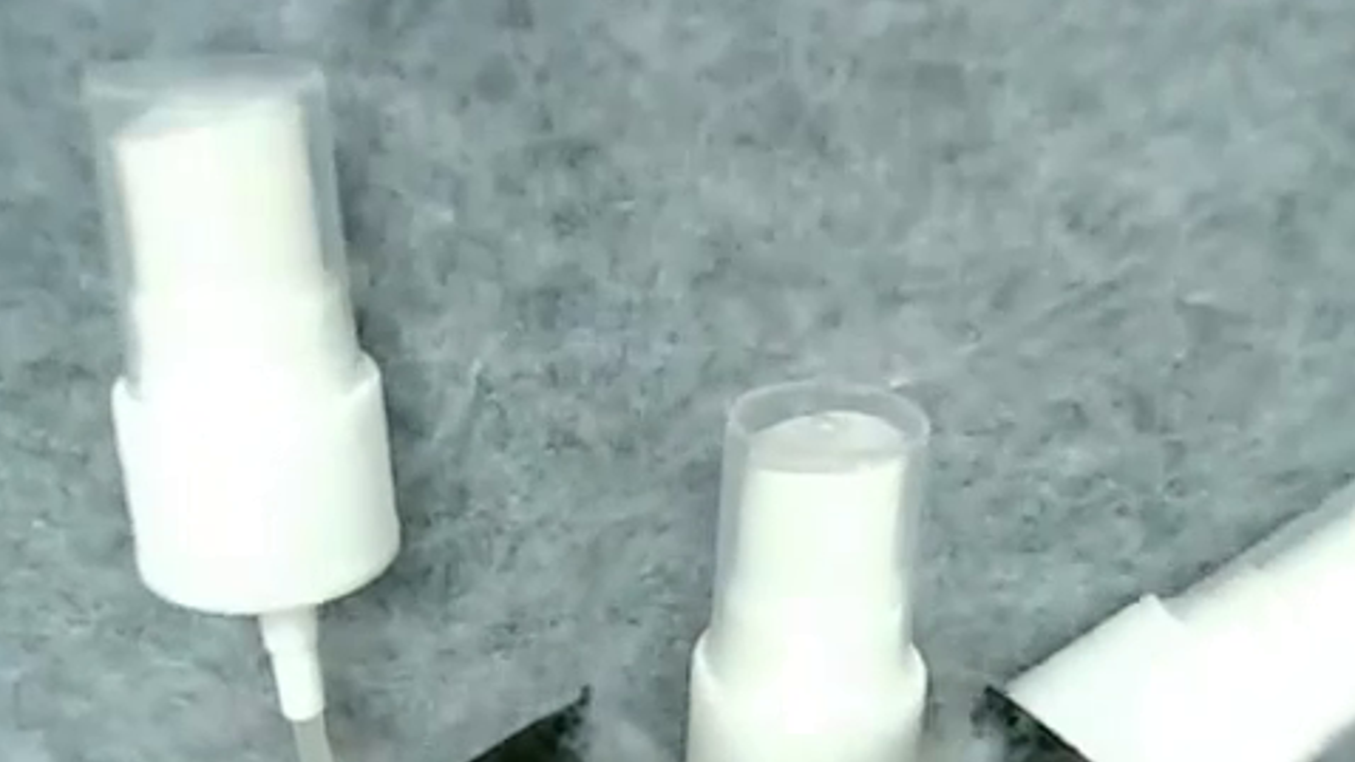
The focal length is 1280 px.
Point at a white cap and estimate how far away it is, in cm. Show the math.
Location: (1203, 698)
Opposite edges: (1226, 567), (1337, 738)
Apparent size = √((1337 - 1226)² + (738 - 567)²) = 204 px
True size ≈ 2.0 cm
Distance = focal length × true size / apparent size = 1280 × 2.0 / 204 = 12.5 cm
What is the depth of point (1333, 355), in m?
0.127
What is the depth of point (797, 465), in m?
0.121
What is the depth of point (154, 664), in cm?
14.9
